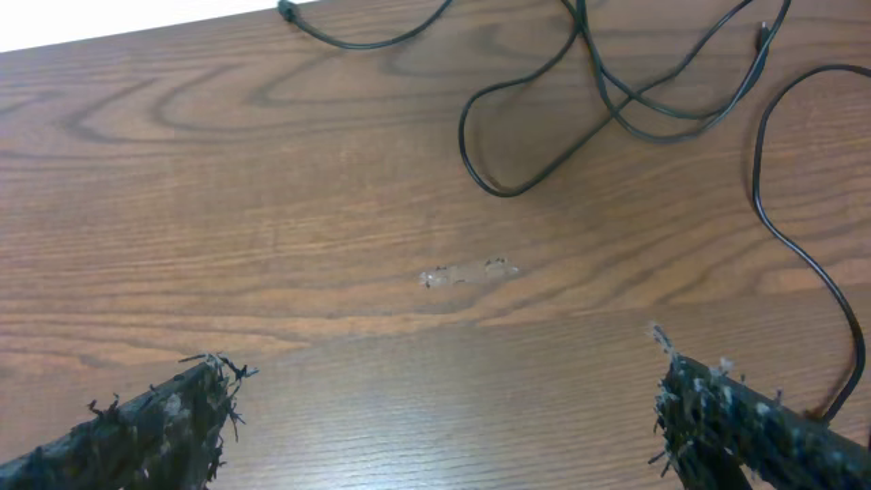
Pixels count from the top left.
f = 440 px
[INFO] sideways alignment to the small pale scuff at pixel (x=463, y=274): 2.5cm right
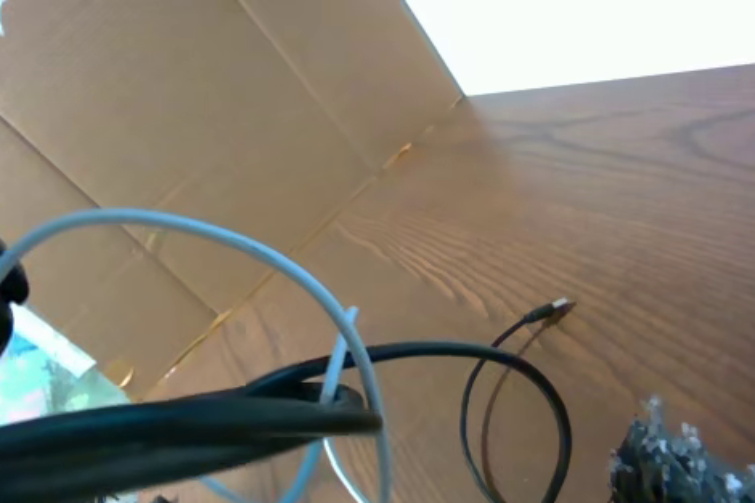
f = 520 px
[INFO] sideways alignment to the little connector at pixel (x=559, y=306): 17.5cm right
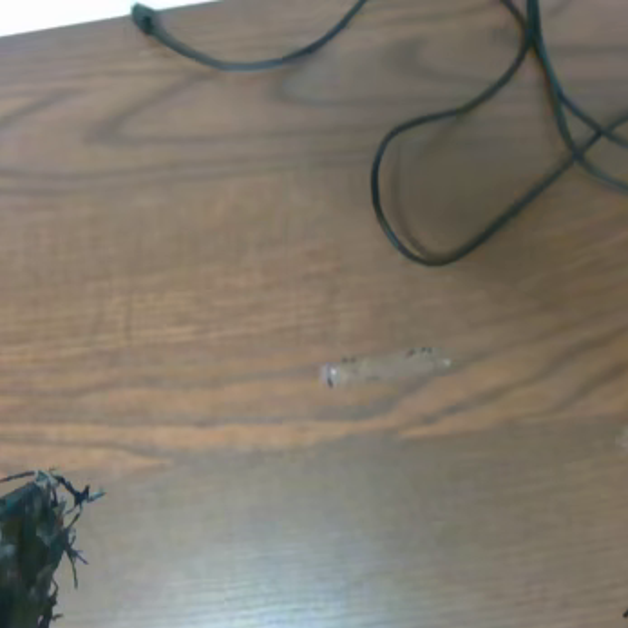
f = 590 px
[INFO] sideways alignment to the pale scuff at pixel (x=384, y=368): 3.0cm right
